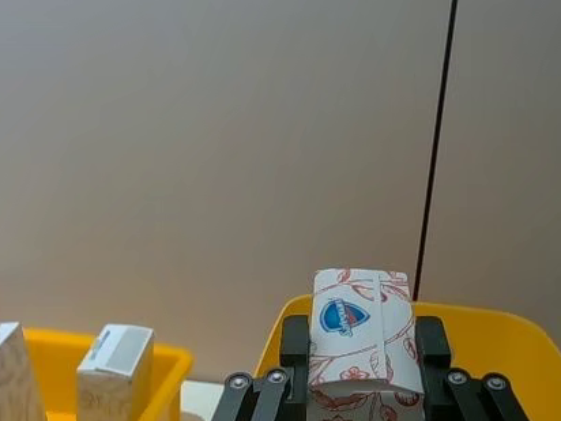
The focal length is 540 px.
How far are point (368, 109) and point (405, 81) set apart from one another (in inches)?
1.41

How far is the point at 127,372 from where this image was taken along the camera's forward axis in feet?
1.130

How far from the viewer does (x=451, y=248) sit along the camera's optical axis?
44.2 cm

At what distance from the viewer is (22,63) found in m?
0.461

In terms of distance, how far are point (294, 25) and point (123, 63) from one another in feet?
0.466

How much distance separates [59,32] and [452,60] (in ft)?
1.024

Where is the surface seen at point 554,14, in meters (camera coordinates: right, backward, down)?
(0.203, -0.381, -0.146)

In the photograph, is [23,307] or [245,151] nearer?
[245,151]

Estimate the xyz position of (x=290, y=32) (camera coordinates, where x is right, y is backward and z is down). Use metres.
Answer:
(0.008, -0.417, -0.137)

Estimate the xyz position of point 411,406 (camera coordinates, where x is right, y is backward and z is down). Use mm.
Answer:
(38, -150, 57)

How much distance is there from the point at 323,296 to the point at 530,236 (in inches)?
12.47

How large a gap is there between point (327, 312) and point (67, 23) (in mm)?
376

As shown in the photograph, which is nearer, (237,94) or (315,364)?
(315,364)

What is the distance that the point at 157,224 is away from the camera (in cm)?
47.9

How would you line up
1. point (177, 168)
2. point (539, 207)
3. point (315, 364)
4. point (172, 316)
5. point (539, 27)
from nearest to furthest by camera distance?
point (315, 364), point (539, 27), point (539, 207), point (177, 168), point (172, 316)

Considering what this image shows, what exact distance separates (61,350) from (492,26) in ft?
1.377

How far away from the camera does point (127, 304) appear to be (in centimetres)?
50.7

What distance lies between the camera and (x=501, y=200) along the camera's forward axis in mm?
424

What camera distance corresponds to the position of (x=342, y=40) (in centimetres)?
41.2

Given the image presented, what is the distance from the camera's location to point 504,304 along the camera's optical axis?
0.447 meters

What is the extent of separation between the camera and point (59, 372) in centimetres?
44.5

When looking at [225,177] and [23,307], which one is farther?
[23,307]

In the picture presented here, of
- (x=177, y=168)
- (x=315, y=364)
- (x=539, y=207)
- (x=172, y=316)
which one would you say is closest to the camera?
(x=315, y=364)
